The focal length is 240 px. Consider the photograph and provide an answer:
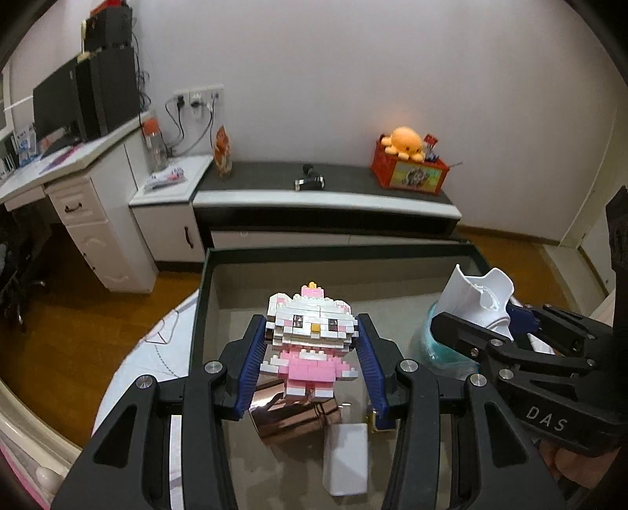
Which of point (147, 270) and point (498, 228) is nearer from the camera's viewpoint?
point (147, 270)

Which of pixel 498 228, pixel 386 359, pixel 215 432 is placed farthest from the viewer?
pixel 498 228

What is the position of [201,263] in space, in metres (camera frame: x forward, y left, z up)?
(1.086, 0.513, -0.026)

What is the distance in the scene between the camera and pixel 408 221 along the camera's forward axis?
983 millimetres

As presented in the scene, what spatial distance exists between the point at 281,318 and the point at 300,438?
11.2 cm

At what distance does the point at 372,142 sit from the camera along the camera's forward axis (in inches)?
42.59

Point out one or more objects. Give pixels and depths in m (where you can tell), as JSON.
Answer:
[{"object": "orange plush", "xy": [406, 142], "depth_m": 0.884}, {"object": "dark-rimmed tray", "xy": [337, 251], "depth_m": 0.211}, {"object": "desk", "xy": [74, 169]}, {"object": "shiny copper cylinder", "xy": [290, 416], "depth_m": 0.120}, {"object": "white block", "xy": [345, 458], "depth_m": 0.105}, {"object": "low cabinet", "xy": [325, 196], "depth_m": 0.930}]

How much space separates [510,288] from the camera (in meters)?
0.117

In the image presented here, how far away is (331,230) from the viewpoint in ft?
3.205

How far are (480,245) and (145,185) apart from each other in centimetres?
212.0

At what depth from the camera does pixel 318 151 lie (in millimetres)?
1107

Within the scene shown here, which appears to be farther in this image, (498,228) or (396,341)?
(498,228)

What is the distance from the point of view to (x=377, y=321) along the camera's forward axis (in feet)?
0.718

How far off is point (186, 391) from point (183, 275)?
121.2cm

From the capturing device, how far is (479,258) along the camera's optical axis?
223 millimetres

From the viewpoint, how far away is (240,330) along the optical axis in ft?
0.662

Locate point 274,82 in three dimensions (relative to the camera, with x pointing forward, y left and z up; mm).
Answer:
(840, 146, 763)

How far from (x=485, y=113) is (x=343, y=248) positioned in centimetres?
143.5
